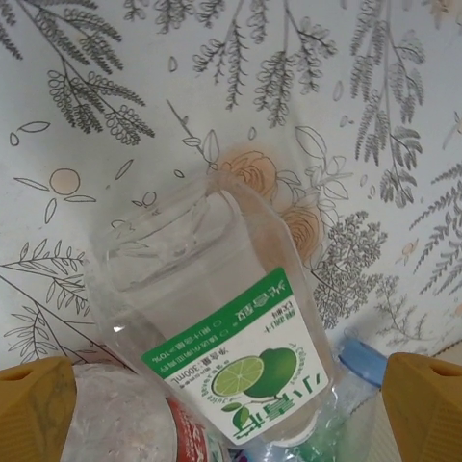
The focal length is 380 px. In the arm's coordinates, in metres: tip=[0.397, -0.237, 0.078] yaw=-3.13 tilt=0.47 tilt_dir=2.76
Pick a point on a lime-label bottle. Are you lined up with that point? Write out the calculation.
Lime-label bottle: at (234, 366)
Where the gripper would land: (192, 309)
Gap right in the image ≈ 0.014 m
Gap up in the image ≈ -0.037 m
Image right, in the arm's axes = (cos(yaw), sin(yaw)) = (cos(-3.13), sin(-3.13)) = (-1.000, -0.012)
Image up, in the arm's axes = (-sin(yaw), cos(yaw)) = (0.012, -1.000)
Move = gap right × image right + gap up × image up = 0.014 × (-1.000, -0.012) + (-0.037) × (0.012, -1.000) = (-0.014, 0.037) m
New position = tip + move = (0.397, -0.237) + (-0.014, 0.037) = (0.383, -0.200) m
Distance to move = √((-0.014)² + 0.037²) = 0.040 m
Lined up (within 0.02 m)? 0.040 ≥ 0.02, so no
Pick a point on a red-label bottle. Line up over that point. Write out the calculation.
Red-label bottle: at (157, 423)
Where the gripper would land: (192, 309)
Gap right in the image ≈ -0.018 m
Gap up in the image ≈ -0.043 m
Image right, in the arm's axes = (cos(yaw), sin(yaw)) = (cos(-3.13), sin(-3.13)) = (-1.000, -0.012)
Image up, in the arm's axes = (-sin(yaw), cos(yaw)) = (0.012, -1.000)
Move = gap right × image right + gap up × image up = -0.018 × (-1.000, -0.012) + (-0.043) × (0.012, -1.000) = (0.017, 0.043) m
New position = tip + move = (0.397, -0.237) + (0.017, 0.043) = (0.414, -0.194) m
Distance to move = √(0.017² + 0.043²) = 0.046 m
Lined up to begin with (within 0.02 m)? 0.046 ≥ 0.02, so no
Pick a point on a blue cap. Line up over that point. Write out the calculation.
Blue cap: at (359, 358)
Where the gripper would land: (192, 309)
Gap right in the image ≈ 0.108 m
Gap up in the image ≈ -0.114 m
Image right, in the arm's axes = (cos(yaw), sin(yaw)) = (cos(-3.13), sin(-3.13)) = (-1.000, -0.012)
Image up, in the arm's axes = (-sin(yaw), cos(yaw)) = (0.012, -1.000)
Move = gap right × image right + gap up × image up = 0.108 × (-1.000, -0.012) + (-0.114) × (0.012, -1.000) = (-0.109, 0.113) m
New position = tip + move = (0.397, -0.237) + (-0.109, 0.113) = (0.288, -0.124) m
Distance to move = √((-0.109)² + 0.113²) = 0.157 m
Lined up to begin with (within 0.02 m)? 0.157 ≥ 0.02, so no
